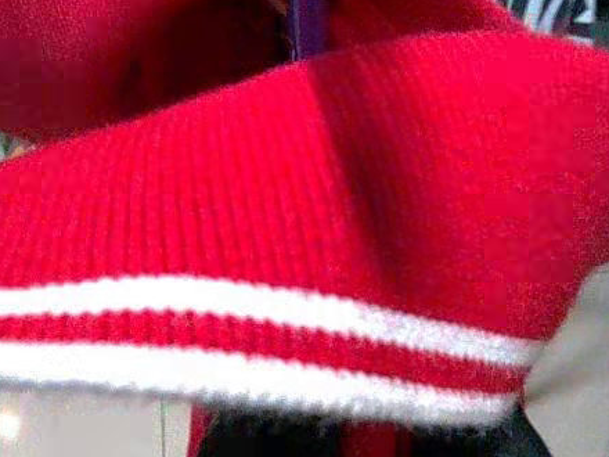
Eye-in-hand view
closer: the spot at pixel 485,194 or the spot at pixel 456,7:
spot at pixel 485,194
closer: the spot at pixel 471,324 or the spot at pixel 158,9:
spot at pixel 471,324
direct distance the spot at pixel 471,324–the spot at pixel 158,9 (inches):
2.3
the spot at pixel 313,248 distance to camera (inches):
2.0
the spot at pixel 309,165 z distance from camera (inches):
2.1
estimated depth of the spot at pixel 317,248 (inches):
2.0
